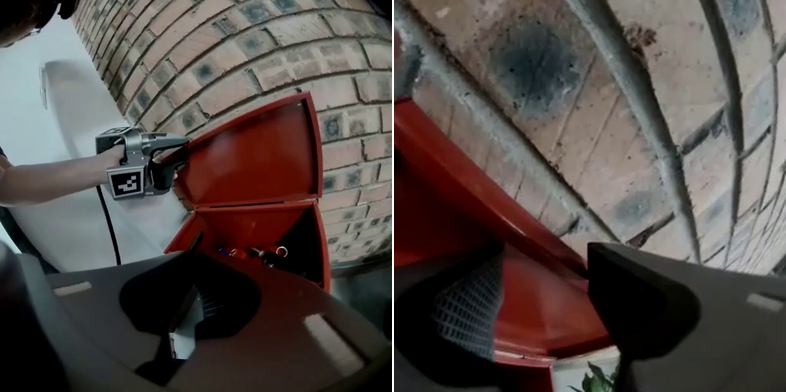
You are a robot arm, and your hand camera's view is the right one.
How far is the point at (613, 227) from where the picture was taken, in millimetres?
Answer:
~143mm.
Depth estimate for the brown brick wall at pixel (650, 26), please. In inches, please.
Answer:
~2.5in.
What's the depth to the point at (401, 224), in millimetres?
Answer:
~78mm.
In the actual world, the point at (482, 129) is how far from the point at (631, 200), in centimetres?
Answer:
~10.0cm.
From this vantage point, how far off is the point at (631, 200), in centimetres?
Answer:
~13.1cm.
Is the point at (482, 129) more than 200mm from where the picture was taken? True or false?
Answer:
False.
